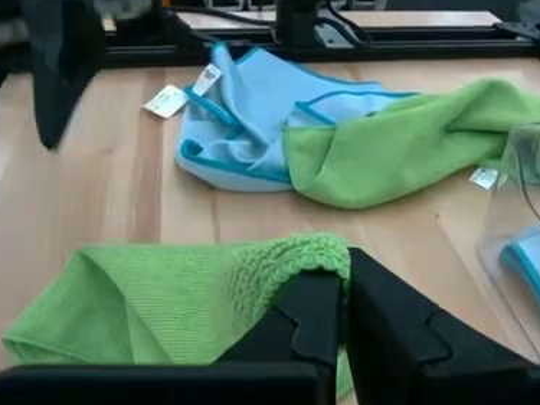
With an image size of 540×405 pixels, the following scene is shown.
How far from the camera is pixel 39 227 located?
0.377 m

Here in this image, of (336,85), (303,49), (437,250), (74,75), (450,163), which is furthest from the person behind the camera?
(303,49)

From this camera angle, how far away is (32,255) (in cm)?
35.5

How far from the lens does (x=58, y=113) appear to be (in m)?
0.232

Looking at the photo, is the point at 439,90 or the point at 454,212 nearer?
the point at 454,212

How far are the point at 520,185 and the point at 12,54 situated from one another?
0.577 meters

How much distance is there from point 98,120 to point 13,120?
0.279 ft

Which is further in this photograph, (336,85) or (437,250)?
(336,85)

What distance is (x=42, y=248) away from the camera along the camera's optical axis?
36.0 cm

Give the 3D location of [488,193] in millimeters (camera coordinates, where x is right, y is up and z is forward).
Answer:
(205, 8, 425)

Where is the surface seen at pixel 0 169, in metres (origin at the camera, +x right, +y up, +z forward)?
(-0.242, 0.030, 0.427)

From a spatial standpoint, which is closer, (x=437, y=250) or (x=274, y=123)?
(x=437, y=250)

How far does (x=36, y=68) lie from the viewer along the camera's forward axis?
0.760 ft

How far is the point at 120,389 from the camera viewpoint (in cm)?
3.6

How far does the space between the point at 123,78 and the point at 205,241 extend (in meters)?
0.288

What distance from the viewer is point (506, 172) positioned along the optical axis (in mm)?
442

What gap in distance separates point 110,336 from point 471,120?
0.366 m

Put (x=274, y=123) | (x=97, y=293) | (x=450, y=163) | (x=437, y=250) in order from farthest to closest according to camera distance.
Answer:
(x=274, y=123) > (x=450, y=163) > (x=437, y=250) > (x=97, y=293)

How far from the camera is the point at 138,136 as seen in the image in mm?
473

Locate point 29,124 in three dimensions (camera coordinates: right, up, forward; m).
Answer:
(-0.245, 0.080, 0.482)

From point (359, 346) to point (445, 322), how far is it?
2.2cm

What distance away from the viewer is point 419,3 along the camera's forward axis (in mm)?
1954
